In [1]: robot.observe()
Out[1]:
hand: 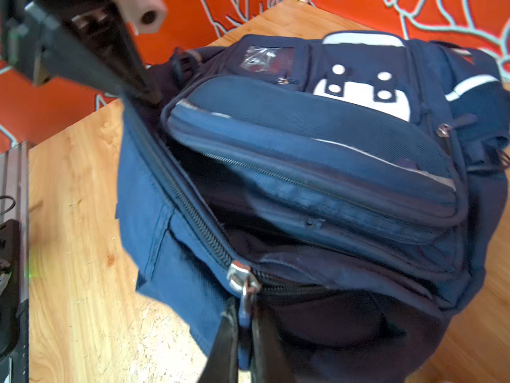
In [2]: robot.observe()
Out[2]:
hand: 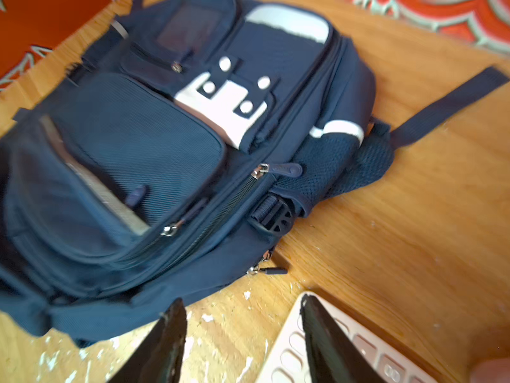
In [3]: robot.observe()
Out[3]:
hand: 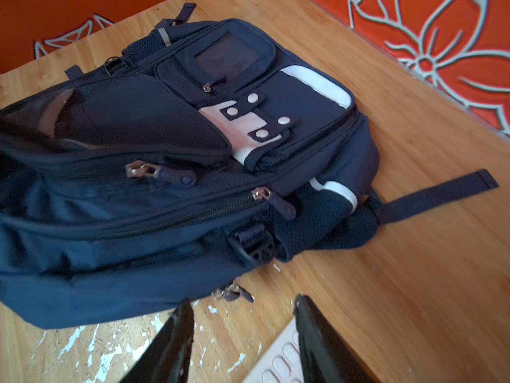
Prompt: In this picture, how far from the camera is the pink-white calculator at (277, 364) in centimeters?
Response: From the viewpoint of this photo, the pink-white calculator at (277, 364) is 20.6 centimetres away.

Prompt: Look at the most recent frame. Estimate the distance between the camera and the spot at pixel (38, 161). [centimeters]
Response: In camera coordinates, the spot at pixel (38, 161) has a depth of 11.3 centimetres.

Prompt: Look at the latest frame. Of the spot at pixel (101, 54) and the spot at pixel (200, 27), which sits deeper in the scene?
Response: When the spot at pixel (101, 54) and the spot at pixel (200, 27) are compared by camera distance, the farther is the spot at pixel (101, 54).

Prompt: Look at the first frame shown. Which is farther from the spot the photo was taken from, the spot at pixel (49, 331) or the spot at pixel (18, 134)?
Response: As for the spot at pixel (49, 331) and the spot at pixel (18, 134), the farther away is the spot at pixel (18, 134).

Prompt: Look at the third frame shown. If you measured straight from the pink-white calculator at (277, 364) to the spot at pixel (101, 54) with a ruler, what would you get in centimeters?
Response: The estimated distance from the spot at pixel (101, 54) to the pink-white calculator at (277, 364) is 57.0 centimetres.

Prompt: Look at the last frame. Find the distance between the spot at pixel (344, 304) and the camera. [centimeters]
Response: The spot at pixel (344, 304) is at a depth of 24.1 centimetres.

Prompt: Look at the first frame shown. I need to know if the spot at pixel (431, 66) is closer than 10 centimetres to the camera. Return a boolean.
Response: False

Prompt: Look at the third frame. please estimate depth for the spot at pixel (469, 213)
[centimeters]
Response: The distance between the lens and the spot at pixel (469, 213) is 27.5 centimetres.

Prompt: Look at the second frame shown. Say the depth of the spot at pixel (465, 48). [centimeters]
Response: The image puts the spot at pixel (465, 48) at a depth of 28.1 centimetres.

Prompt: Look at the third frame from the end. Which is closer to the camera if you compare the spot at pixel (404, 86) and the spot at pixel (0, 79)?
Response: Depth-wise, of the spot at pixel (404, 86) and the spot at pixel (0, 79), the nearer is the spot at pixel (404, 86).

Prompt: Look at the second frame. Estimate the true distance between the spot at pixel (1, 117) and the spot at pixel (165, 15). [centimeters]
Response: The distance of the spot at pixel (1, 117) from the spot at pixel (165, 15) is about 36.3 centimetres.

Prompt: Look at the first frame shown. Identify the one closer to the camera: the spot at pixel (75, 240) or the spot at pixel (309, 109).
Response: Between the spot at pixel (75, 240) and the spot at pixel (309, 109), the one that comes first in depth is the spot at pixel (309, 109).

